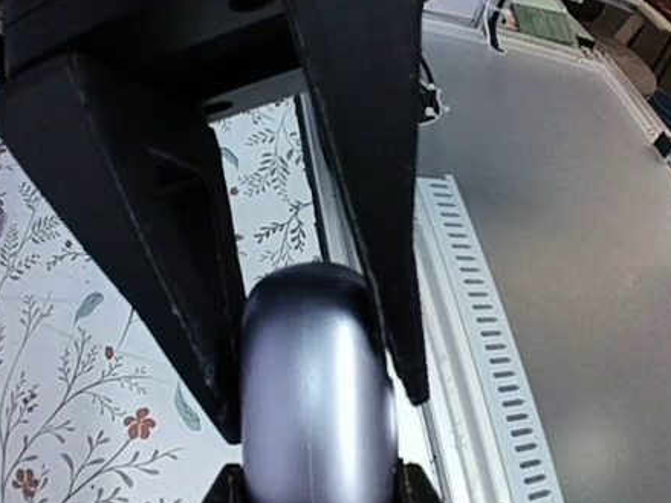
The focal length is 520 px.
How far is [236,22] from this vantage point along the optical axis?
84 millimetres

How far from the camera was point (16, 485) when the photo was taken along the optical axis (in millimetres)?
223

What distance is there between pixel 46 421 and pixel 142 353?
71 millimetres

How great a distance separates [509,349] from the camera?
35.8 cm

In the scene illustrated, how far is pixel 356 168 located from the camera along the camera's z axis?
0.078 m

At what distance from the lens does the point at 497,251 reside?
0.417 meters

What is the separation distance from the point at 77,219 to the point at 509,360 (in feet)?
1.085

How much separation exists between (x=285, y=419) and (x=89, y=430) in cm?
23.0

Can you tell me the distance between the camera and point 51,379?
0.265 meters

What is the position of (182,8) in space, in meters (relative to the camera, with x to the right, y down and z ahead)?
(-0.025, -0.039, 0.075)

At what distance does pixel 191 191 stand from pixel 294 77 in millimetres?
37

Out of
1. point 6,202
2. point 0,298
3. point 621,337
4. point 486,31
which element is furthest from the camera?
point 486,31

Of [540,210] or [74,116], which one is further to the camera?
[540,210]

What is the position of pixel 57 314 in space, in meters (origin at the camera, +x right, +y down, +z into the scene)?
(-0.171, 0.040, 0.289)

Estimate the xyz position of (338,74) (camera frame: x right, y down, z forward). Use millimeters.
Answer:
(1, -26, 73)

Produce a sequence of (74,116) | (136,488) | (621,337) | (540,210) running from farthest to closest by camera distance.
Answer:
(540,210) > (621,337) > (136,488) > (74,116)

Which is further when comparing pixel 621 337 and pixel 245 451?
pixel 621 337

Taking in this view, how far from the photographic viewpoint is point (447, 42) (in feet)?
2.062

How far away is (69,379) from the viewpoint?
268mm

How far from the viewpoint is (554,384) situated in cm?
35.0

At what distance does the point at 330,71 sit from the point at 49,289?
0.958 feet

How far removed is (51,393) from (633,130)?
73.0 cm

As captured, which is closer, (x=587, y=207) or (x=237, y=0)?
(x=237, y=0)
